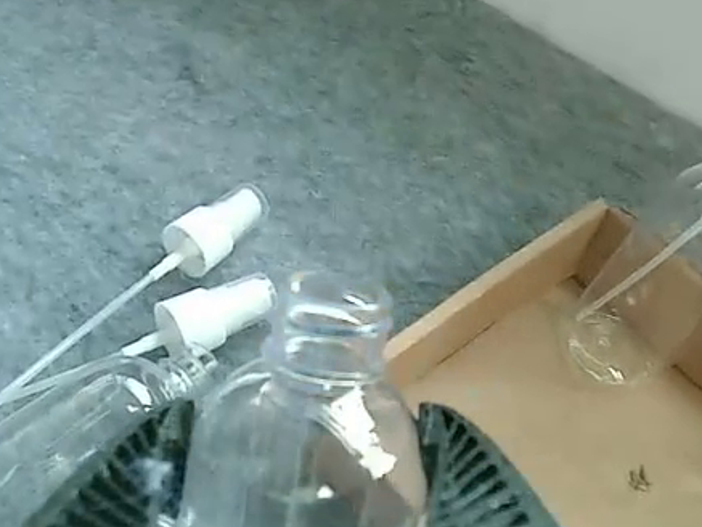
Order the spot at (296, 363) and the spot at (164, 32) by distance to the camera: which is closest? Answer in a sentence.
In the comparison between the spot at (296, 363) and the spot at (164, 32), the closer to the camera is the spot at (296, 363).
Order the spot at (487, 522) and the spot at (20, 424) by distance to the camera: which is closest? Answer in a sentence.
In the comparison between the spot at (487, 522) and the spot at (20, 424), the closer to the camera is the spot at (487, 522).
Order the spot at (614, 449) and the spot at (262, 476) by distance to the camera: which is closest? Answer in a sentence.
In the comparison between the spot at (614, 449) and the spot at (262, 476), the closer to the camera is the spot at (262, 476).
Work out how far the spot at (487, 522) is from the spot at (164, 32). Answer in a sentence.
The spot at (487, 522) and the spot at (164, 32) are 32.7 centimetres apart.
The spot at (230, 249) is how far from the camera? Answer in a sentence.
The camera is separated from the spot at (230, 249) by 27.6 centimetres.
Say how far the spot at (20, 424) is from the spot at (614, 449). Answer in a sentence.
As the crow flies, the spot at (20, 424) to the spot at (614, 449) is 20.6 centimetres.
